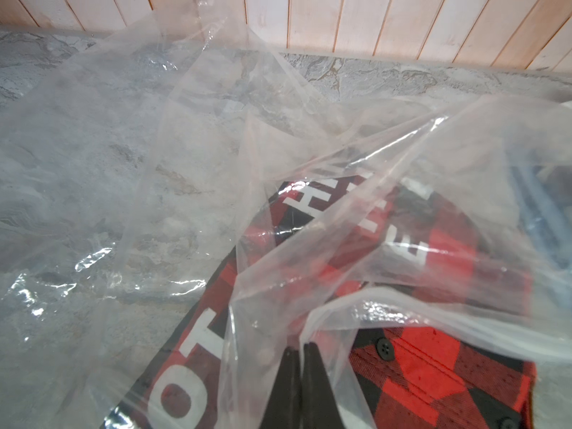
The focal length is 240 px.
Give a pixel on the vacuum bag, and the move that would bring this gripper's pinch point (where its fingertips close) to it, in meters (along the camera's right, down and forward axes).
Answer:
[119, 193], offset (-0.180, -0.072, 0.171)

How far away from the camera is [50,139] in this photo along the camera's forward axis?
29.4cm

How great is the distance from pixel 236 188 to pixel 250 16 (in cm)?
26.9

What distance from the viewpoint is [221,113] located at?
0.311 meters

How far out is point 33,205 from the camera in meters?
0.259

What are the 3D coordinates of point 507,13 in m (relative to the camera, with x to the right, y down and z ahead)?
(0.327, -0.277, 0.337)

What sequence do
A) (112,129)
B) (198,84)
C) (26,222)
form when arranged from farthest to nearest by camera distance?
(198,84) > (112,129) > (26,222)

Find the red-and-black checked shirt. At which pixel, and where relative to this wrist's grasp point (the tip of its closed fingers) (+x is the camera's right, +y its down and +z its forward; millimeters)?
[427,371], offset (86, 43, 54)

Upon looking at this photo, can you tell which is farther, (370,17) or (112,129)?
(370,17)

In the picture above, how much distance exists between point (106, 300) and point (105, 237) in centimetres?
5.8

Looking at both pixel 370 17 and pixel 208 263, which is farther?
pixel 370 17

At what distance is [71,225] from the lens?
25.0cm

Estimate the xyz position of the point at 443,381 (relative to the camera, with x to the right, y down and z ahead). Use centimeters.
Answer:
(10.1, 10.0, 14.5)

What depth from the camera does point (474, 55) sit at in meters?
0.385

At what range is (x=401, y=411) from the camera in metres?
0.138

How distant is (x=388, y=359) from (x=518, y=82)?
1.499 ft

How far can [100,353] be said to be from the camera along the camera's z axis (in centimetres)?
20.5

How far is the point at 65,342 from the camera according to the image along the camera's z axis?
0.208 metres

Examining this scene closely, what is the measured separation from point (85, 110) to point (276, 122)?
23.2 centimetres
